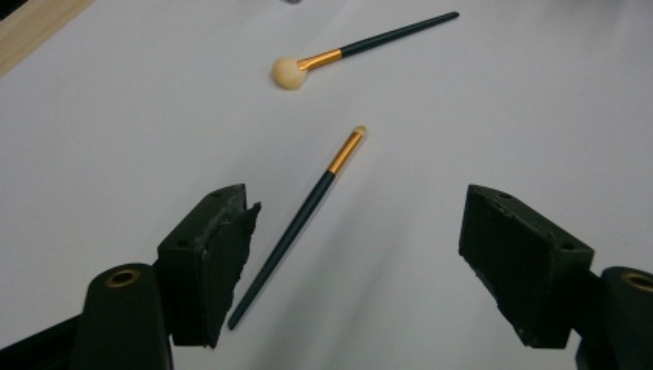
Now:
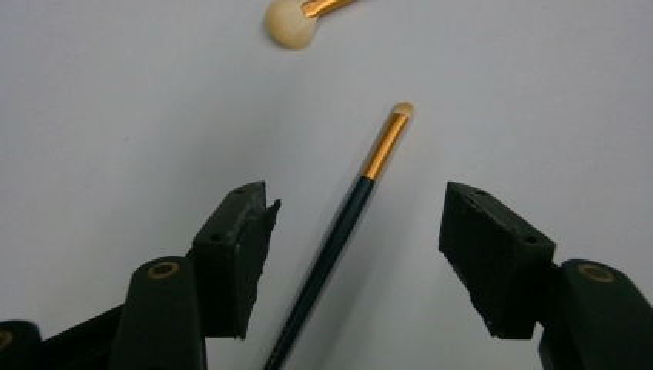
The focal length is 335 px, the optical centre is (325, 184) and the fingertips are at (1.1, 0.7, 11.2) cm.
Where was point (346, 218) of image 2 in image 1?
[304, 210]
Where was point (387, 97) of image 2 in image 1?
[350, 122]
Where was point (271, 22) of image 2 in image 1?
[276, 72]
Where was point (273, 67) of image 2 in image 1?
[272, 101]
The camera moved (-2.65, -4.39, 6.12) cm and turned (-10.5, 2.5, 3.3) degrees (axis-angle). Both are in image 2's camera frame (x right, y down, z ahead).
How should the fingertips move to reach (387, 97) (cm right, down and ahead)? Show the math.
Match in image 1: (350, 122)
Lens distortion: small
Corrected for the turn = (350, 122) rotated by (10.5, -2.5, -3.3) degrees = (331, 55)
Disparity in x = 331 - 387 = -56 px
Pixels from centre = 331 - 325 = 6 px
Depth = (focal length * move right - pixels from centre * move ahead) / disparity = (335 * (-2.65) - 6 * 6.12) / (-56) = (-887.75 - 36.72) / (-56) = -924.47 / (-56) = 16.5 cm
Right of the camera = (x - centre x) * depth / focal length = (387 - 325) * 16.5 / 335 = 3.1 cm
Down from the camera = (y - centre y) * depth / focal length = (97 - 184) * 16.5 / 335 = -4.3 cm
From the fingertips = (right, down, depth) - fingertips = (3.1, -4.3, 16.5) - (1.1, 0.7, 11.2) = (2.0, -5.0, 5.3) cm
If I closed now, would that point be between the fingertips? no
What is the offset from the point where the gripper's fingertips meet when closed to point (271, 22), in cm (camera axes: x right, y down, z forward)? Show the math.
Match in image 1: (276, 72)
Lens distortion: small
Corrected for the turn = (276, 72) rotated by (10.5, -2.5, -3.3) degrees = (247, 1)
Disparity in x = 247 - 271 = -24 px
Pixels from centre = 247 - 325 = -78 px
Depth = (focal length * move right - pixels from centre * move ahead) / disparity = (335 * (-2.65) - (-78) * 6.12) / (-24) = (-887.75 - (-477.36)) / (-24) = -410.39 / (-24) = 17.1 cm
Right of the camera = (x - centre x) * depth / focal length = (271 - 325) * 17.1 / 335 = -2.8 cm
Down from the camera = (y - centre y) * depth / focal length = (22 - 184) * 17.1 / 335 = -8.3 cm
From the fingertips = (right, down, depth) - fingertips = (-2.8, -8.3, 17.1) - (1.1, 0.7, 11.2) = (-3.9, -9.0, 5.9) cm
If I closed now, would that point be between the fingertips? no
